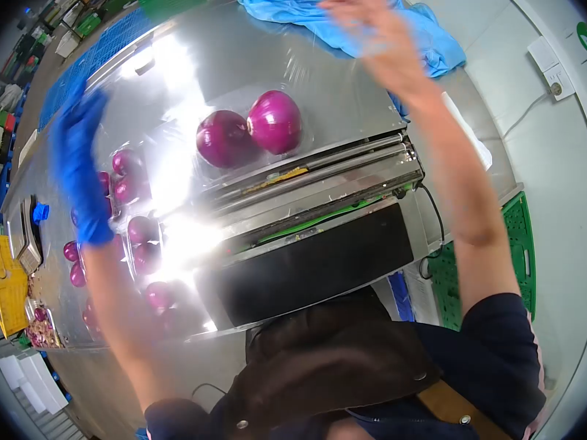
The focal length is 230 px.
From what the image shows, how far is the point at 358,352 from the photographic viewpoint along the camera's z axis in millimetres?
219

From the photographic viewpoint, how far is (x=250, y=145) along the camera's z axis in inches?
12.57

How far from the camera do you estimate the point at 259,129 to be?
0.286 metres

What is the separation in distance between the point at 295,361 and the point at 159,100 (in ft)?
2.405

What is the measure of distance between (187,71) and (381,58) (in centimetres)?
61.5

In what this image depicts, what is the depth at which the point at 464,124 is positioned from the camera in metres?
0.499

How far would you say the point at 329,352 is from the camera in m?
0.233

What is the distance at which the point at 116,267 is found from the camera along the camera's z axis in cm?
45.7

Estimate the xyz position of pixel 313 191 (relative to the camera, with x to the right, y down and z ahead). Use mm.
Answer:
(33, -46, 360)

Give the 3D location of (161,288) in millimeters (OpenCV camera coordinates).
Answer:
(-333, 175, 483)

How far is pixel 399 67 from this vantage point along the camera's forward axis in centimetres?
15.3

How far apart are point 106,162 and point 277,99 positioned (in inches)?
23.80

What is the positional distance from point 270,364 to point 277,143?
290 millimetres

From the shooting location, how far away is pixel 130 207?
20.89 inches

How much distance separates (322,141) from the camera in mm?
353

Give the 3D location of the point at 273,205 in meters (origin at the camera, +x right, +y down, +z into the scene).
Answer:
(-0.033, -0.023, 0.362)
